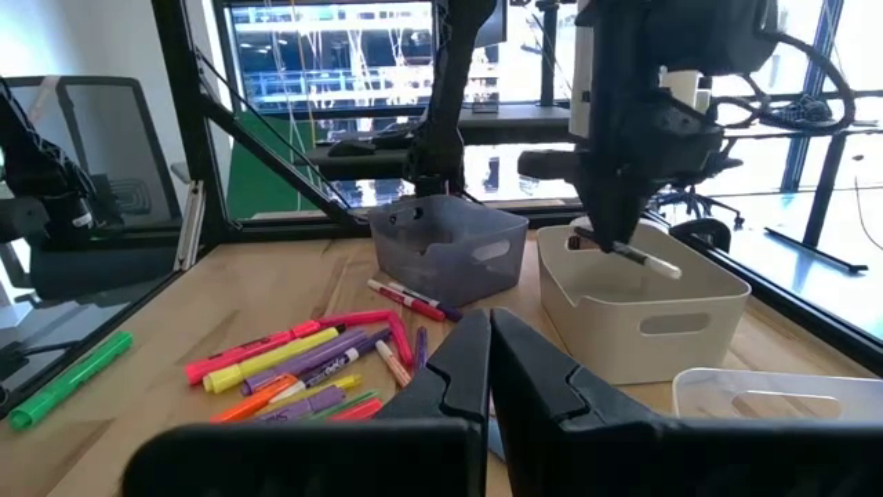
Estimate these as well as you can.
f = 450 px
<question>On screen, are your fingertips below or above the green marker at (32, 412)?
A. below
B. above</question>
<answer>B.</answer>
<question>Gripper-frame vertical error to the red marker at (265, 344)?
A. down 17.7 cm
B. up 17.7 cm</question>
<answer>A.</answer>
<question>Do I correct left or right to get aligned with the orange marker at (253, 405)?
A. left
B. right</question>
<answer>A.</answer>
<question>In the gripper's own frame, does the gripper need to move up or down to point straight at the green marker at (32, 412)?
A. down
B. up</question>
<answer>A.</answer>
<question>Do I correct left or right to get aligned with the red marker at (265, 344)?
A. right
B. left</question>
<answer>B.</answer>
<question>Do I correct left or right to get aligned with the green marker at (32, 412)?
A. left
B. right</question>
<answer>A.</answer>
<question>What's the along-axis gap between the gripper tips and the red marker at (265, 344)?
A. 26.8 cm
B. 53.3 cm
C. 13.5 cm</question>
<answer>A.</answer>
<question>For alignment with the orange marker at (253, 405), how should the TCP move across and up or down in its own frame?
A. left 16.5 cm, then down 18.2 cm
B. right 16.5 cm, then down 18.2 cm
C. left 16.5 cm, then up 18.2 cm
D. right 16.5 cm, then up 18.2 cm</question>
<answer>A.</answer>
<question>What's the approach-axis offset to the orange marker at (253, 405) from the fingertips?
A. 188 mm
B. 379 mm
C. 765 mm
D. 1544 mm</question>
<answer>A.</answer>
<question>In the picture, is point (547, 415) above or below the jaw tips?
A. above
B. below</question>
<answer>B.</answer>
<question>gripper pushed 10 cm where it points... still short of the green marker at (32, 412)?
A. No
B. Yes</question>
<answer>B.</answer>
